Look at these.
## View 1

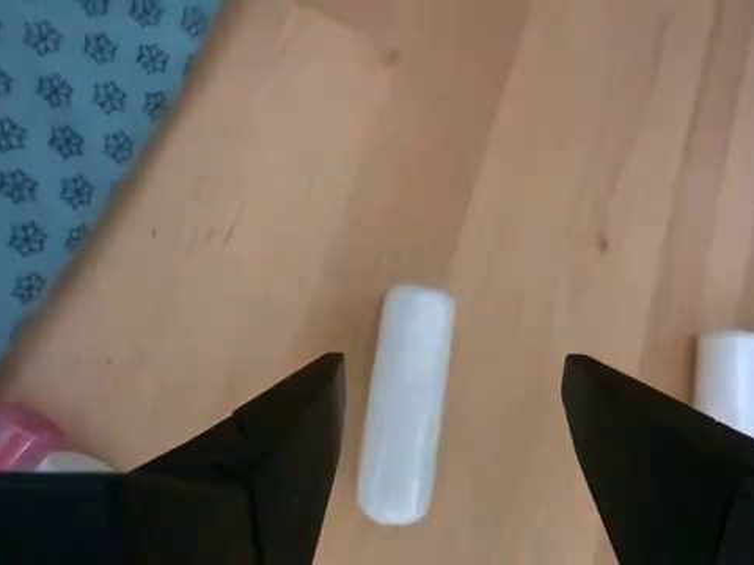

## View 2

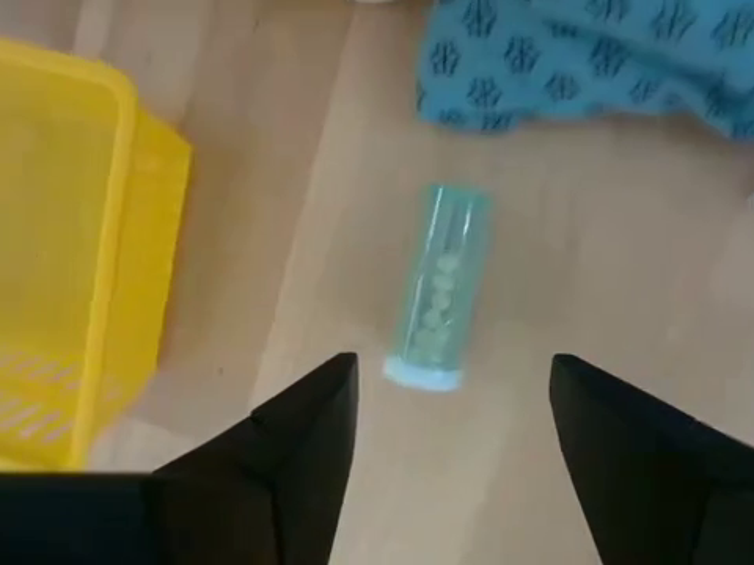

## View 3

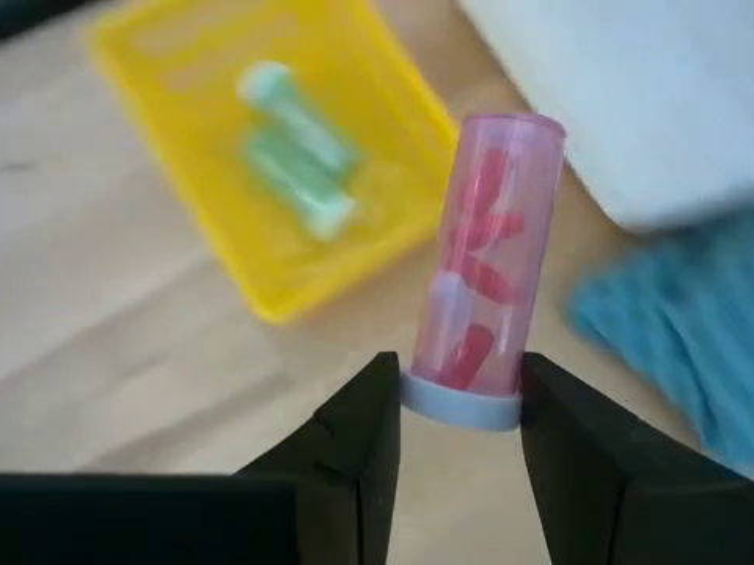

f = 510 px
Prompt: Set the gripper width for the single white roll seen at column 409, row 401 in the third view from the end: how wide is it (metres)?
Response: ~0.028 m

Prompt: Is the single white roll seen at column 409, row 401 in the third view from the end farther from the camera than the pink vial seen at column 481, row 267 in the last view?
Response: yes

